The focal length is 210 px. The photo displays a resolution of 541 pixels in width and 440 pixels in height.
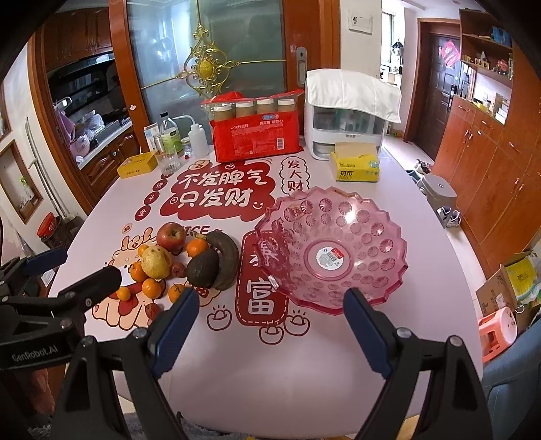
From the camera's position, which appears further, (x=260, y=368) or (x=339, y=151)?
(x=339, y=151)

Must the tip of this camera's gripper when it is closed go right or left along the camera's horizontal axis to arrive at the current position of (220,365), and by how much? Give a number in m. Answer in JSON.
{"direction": "left", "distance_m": 0.080}

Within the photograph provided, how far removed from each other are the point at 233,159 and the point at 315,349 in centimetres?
58.5

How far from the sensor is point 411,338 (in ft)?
0.22

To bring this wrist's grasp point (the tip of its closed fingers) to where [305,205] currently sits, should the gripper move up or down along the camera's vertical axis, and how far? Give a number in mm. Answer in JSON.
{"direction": "up", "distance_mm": 94}

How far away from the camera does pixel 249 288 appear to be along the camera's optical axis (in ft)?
1.18

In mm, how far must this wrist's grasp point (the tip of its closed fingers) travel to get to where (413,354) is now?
92

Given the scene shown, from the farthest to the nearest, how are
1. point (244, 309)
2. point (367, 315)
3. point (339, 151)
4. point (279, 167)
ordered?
point (279, 167)
point (339, 151)
point (244, 309)
point (367, 315)

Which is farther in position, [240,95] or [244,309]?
[240,95]

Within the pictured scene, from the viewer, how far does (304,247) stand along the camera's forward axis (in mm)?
406

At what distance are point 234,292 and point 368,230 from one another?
287mm

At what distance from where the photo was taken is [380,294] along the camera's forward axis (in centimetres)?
26.8

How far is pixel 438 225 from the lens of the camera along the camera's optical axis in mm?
423

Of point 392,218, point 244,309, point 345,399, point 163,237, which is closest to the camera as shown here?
point 345,399

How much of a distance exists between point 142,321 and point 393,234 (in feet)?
1.66

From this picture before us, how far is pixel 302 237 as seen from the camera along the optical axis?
0.41 metres

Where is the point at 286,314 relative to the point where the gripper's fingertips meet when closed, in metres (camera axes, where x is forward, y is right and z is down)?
(0.193, 0.024, 0.098)

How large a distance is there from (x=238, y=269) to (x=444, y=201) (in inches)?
54.62

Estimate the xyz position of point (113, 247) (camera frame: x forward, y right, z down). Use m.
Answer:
(0.437, -0.423, 0.039)

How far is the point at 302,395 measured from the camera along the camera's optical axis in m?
0.23

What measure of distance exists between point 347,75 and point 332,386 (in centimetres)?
71.7

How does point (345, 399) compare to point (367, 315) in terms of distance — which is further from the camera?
point (345, 399)

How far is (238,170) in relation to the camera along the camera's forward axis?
2.017 feet

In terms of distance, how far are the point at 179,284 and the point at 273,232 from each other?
0.20m

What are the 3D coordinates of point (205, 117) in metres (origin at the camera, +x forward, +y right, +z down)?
(0.714, -0.266, -0.465)

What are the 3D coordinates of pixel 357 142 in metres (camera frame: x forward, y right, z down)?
(0.520, 0.250, -0.261)

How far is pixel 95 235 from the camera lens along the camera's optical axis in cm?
47.1
